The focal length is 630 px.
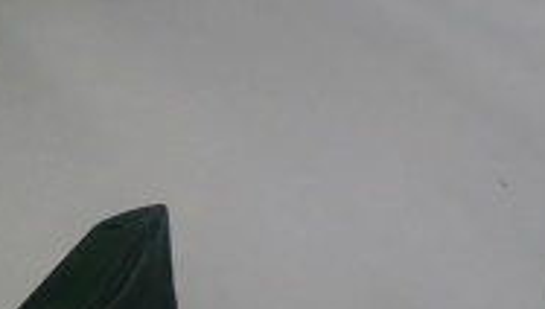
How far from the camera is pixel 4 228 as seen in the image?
0.651 ft

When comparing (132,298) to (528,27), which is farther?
(528,27)

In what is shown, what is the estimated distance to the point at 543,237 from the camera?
0.721 feet

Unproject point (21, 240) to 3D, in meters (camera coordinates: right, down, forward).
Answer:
(-0.076, 0.027, 0.196)

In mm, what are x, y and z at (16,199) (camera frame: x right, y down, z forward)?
(-82, 15, 208)

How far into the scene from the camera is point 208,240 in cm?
20.3

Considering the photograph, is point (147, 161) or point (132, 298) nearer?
point (132, 298)

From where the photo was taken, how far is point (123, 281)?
0.256 feet

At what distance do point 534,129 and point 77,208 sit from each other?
0.616ft

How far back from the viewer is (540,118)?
10.78 inches

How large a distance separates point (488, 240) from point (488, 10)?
17.3 centimetres

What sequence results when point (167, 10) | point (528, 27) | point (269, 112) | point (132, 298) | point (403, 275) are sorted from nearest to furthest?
1. point (132, 298)
2. point (403, 275)
3. point (269, 112)
4. point (167, 10)
5. point (528, 27)

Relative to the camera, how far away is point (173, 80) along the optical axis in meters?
0.264

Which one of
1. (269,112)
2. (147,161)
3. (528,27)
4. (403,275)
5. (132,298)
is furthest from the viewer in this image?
(528,27)

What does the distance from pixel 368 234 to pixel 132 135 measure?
93mm

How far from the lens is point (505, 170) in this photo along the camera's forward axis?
245mm

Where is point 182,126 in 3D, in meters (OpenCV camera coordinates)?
(-0.033, -0.010, 0.243)

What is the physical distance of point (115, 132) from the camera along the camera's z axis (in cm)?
23.7

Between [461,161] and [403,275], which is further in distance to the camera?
[461,161]

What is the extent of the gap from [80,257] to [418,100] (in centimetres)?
21.3

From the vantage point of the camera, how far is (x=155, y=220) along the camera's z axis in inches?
3.70

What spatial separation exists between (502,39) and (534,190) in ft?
0.369

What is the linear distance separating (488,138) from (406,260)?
0.082m
